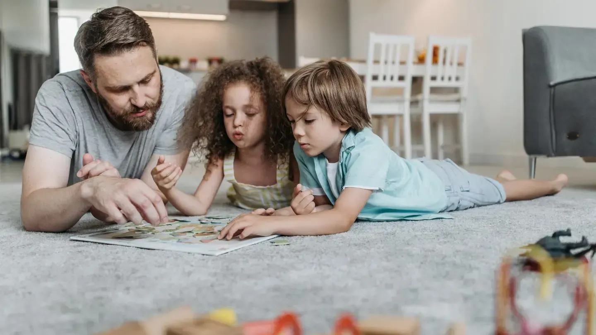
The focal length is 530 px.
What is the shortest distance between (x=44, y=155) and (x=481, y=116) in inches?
146

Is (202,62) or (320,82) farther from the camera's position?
(202,62)

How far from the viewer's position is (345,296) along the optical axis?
0.75m

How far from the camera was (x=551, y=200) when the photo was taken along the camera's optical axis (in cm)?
182

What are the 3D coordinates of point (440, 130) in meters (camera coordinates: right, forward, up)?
(1.24, 4.61, 0.32)

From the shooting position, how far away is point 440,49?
13.0 ft

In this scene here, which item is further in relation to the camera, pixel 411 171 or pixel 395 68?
pixel 395 68

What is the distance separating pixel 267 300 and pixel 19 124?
6077 mm

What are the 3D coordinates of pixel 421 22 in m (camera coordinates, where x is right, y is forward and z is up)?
(1.17, 5.00, 1.37)

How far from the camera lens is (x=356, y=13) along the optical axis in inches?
244

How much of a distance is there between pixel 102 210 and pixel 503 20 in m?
3.71

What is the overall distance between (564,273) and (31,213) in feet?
3.78

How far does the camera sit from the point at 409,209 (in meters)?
1.46

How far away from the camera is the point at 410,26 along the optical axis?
518cm

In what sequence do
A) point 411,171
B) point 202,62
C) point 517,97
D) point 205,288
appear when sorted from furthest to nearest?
point 202,62 > point 517,97 > point 411,171 > point 205,288

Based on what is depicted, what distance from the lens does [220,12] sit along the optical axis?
20.0 ft

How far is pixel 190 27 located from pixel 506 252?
6.10 metres

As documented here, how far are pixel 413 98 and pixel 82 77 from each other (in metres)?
3.14

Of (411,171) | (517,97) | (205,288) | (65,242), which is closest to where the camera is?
(205,288)

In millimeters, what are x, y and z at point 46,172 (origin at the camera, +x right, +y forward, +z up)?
(-621, 1311, -12)

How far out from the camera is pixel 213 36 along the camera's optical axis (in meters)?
6.65

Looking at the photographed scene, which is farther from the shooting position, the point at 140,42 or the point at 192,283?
the point at 140,42

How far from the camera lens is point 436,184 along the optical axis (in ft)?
5.15
